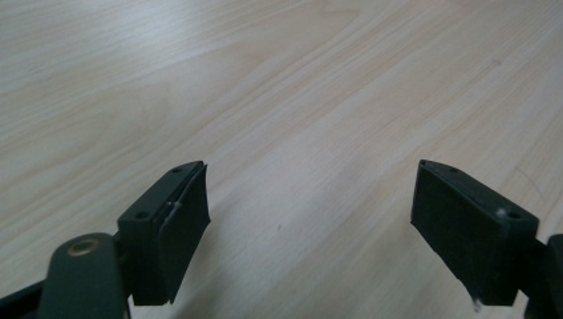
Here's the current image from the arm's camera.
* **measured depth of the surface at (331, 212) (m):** 0.132
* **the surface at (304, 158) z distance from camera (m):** 0.141
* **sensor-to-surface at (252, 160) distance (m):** 0.138
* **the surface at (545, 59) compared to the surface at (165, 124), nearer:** surface at (165, 124)
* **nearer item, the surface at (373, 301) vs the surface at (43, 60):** surface at (373, 301)
